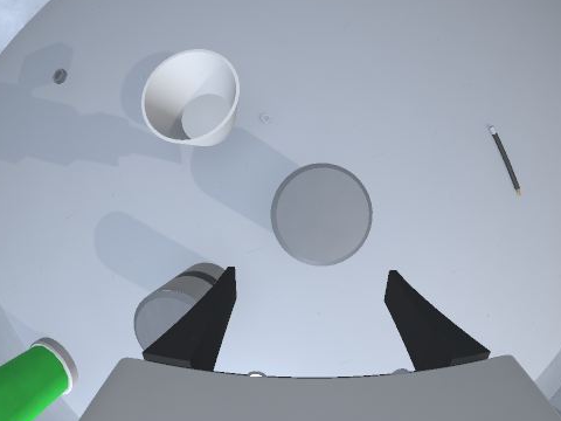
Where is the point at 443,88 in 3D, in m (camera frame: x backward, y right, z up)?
(-0.313, 0.209, 0.158)

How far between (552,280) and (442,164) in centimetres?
29.7

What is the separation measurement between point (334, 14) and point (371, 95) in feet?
0.398

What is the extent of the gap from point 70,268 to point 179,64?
284 mm

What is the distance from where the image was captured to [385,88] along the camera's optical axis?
31.2cm

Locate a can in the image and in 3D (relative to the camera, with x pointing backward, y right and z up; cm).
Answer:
[321, 214], at (-20.1, 2.9, -0.3)

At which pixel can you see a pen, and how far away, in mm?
(505, 159), 309 mm

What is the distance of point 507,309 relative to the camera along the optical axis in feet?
1.037

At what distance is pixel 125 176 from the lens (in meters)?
0.308

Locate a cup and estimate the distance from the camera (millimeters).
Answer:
[192, 98], 303 millimeters

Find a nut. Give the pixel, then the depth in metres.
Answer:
[60,76], 0.295 metres

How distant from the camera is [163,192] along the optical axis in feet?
1.013

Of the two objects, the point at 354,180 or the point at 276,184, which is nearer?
the point at 354,180

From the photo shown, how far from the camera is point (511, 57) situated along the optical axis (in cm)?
31.5

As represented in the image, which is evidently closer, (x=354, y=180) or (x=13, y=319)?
(x=354, y=180)

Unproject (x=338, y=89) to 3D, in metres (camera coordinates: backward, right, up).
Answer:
(-0.311, 0.066, 0.139)

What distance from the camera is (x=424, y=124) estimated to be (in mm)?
313

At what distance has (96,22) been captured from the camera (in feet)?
1.003

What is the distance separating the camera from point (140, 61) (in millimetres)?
307

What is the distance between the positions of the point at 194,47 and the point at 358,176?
0.820 ft
